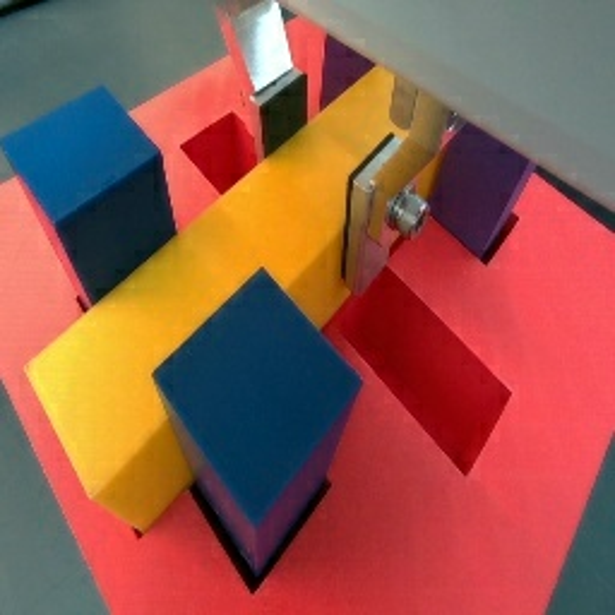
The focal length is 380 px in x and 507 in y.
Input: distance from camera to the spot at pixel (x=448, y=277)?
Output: approximately 0.160 m
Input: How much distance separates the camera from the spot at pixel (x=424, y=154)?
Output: approximately 0.104 m
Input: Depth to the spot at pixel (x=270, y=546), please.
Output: approximately 0.087 m
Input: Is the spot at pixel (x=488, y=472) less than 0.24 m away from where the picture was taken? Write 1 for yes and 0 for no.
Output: 1
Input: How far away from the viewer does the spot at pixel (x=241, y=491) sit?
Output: approximately 0.064 m
